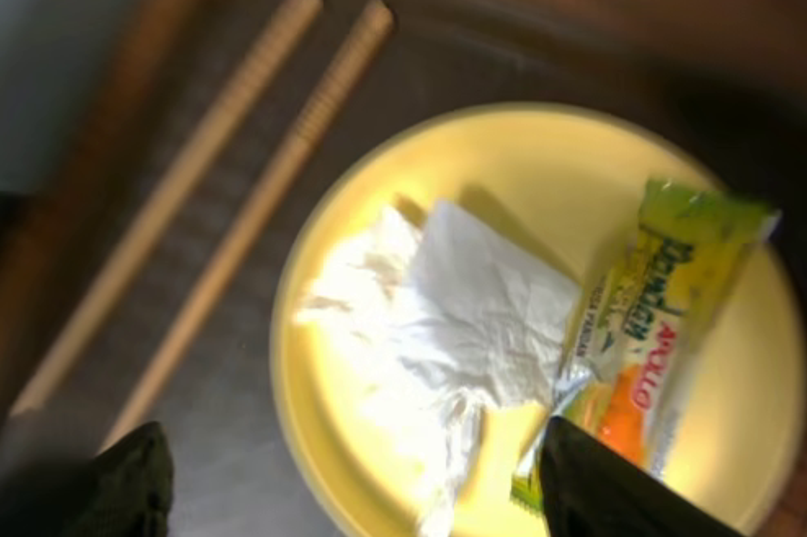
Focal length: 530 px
Prompt: Going by the picture, should the snack wrapper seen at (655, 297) be shifted left or right to make it more off-centre?
Response: right

Prompt: Should a centred tool travel away from or towards the left side of the frame to grab the snack wrapper?
Response: away from

Prompt: To protect a centred gripper from the plate seen at (543, 167), on which side should a bumper pad go, right or left?
Response: right

Prompt: If the plate seen at (543, 167) were pushed sideways toward the image's nearest edge, would it go left or right?
Response: right

